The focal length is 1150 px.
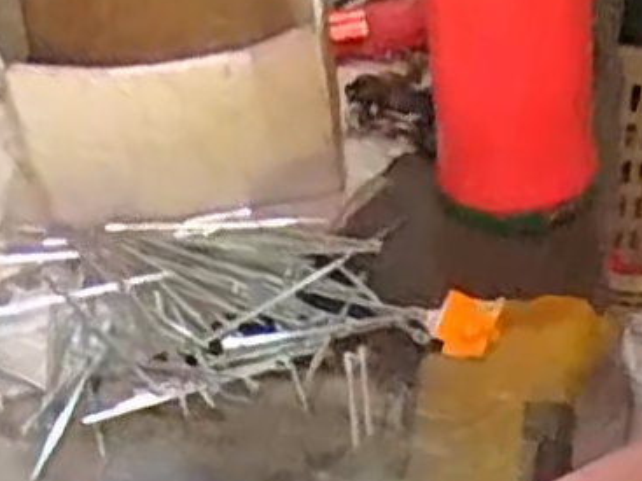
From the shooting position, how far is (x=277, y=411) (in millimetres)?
497

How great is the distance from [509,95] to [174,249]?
0.193m

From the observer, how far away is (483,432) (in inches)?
18.47

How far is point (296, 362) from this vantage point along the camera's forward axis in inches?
20.27

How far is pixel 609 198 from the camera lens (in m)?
1.426

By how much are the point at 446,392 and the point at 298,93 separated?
7.31 inches

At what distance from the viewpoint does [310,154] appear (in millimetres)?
622

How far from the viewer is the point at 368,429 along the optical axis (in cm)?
48.4

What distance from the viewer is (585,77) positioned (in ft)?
1.981

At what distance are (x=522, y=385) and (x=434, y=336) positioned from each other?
0.163 feet

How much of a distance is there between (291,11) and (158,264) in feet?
0.577

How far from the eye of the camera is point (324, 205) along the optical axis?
0.641 m

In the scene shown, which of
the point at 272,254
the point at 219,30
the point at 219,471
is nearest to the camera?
the point at 219,471

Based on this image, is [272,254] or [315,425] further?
[272,254]

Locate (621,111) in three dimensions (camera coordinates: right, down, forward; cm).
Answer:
(34.5, -15.0, 131.2)

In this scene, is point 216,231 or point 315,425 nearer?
point 315,425

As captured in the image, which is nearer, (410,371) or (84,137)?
(410,371)

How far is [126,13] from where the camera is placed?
681 mm

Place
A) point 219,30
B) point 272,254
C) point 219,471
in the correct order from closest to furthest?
point 219,471, point 272,254, point 219,30

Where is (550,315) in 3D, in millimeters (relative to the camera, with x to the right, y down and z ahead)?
(104, 34, 516)

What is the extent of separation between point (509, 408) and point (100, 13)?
0.346 metres

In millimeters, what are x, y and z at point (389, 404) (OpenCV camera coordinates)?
(29, 70, 491)

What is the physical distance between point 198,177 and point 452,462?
0.748 feet
